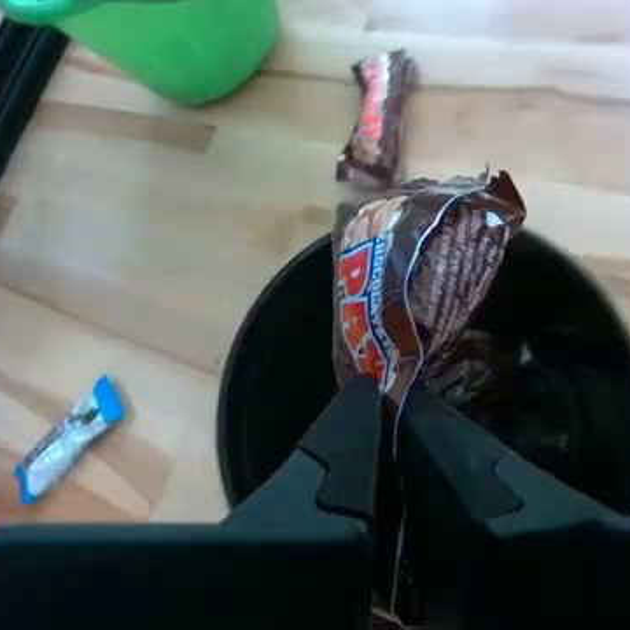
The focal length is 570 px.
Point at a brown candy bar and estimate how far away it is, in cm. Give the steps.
Pixel: (366, 163)
Edges: (365, 186), (385, 53)
Size in the image = √((385 - 365)² + (186 - 53)²) = 134 px
Real size ≈ 8.5 cm
Depth = focal length × real size / size in the image = 570 × 8.5 / 134 = 36.2 cm
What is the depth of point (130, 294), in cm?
39.7
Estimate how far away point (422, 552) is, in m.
0.081
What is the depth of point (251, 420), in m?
0.221
